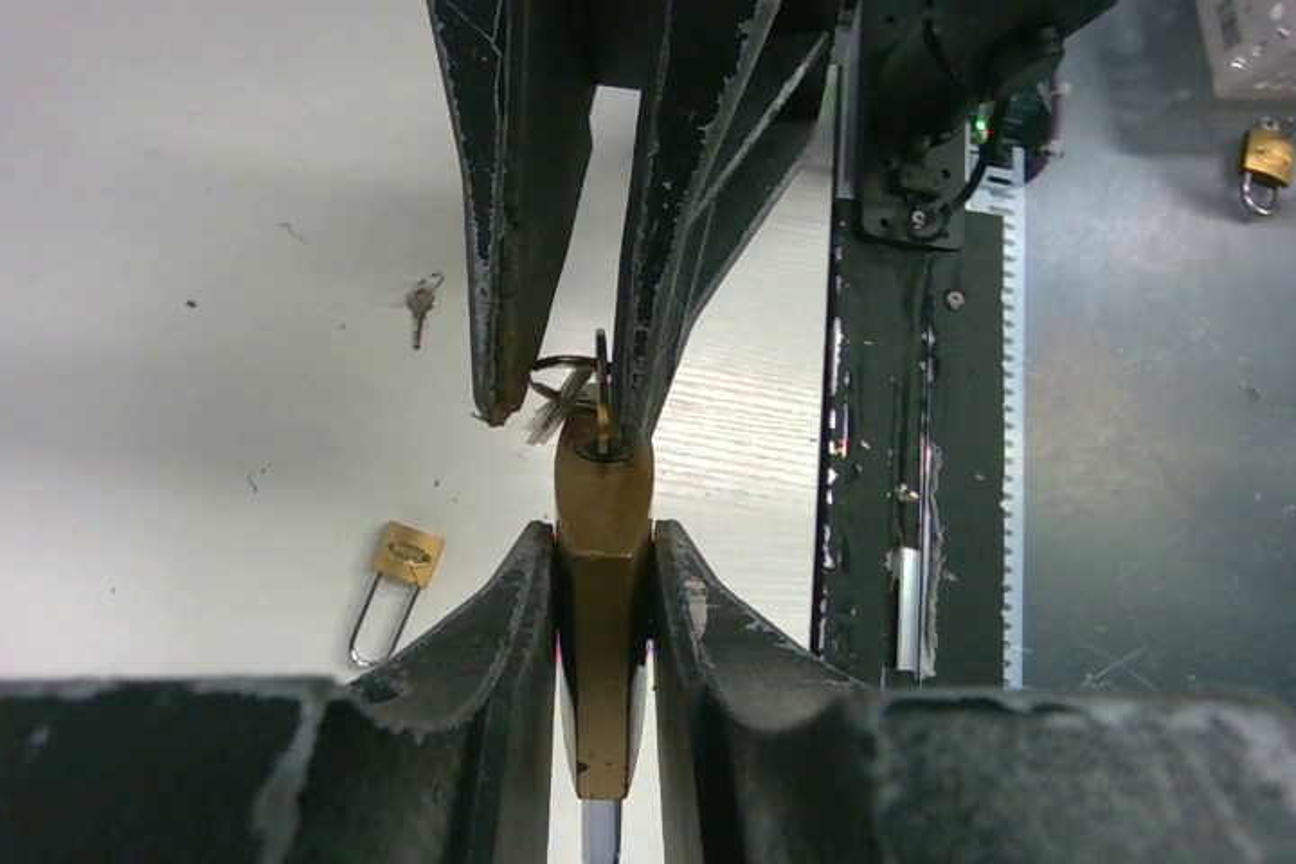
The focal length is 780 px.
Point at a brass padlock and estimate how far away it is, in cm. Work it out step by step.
Pixel: (1269, 152)
Edges: (1260, 215), (1274, 119)
Span in pixels = sqrt((1274 - 1260)^2 + (215 - 119)^2) = 97 px
True span: about 6.9 cm
Distance from the camera = focal length * true span / span in pixels = 780 * 6.9 / 97 = 55.5 cm
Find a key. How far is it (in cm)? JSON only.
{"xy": [422, 297], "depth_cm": 42.6}
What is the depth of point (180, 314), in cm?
40.3
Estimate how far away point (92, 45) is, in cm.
41.6
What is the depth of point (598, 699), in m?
0.132
